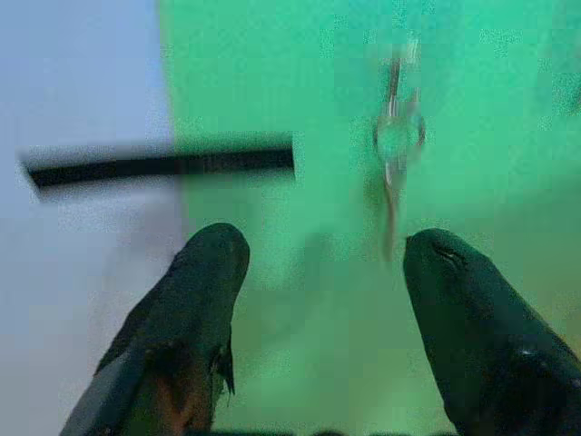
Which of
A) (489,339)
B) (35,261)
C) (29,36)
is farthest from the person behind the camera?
(35,261)

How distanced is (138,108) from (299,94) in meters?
0.07

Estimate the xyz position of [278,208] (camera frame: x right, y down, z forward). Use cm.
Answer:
(-0.8, -0.4, 17.8)

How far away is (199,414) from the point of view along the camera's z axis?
0.226ft

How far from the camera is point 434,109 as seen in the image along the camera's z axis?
0.17m

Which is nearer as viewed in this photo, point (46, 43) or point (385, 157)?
point (46, 43)

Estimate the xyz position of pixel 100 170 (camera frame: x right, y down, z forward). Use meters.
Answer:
(-0.084, -0.020, 0.159)

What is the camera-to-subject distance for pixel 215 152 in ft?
0.54

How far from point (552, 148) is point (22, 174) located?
247 millimetres

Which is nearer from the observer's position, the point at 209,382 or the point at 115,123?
the point at 209,382

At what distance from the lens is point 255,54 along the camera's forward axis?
150 millimetres

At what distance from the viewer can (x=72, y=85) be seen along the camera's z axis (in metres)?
0.14

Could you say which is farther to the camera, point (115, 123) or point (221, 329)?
point (115, 123)

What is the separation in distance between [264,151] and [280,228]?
1.55 inches

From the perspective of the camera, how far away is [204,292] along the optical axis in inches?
2.79

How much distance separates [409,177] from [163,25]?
12.5cm

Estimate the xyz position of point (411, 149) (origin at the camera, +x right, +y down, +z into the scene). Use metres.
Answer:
(0.055, -0.032, 0.174)

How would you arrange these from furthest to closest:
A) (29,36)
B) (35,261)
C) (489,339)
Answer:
1. (35,261)
2. (29,36)
3. (489,339)

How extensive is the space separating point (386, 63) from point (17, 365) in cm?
23.7

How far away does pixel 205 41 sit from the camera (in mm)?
145

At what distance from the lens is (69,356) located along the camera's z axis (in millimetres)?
197

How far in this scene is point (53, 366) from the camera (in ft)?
0.65
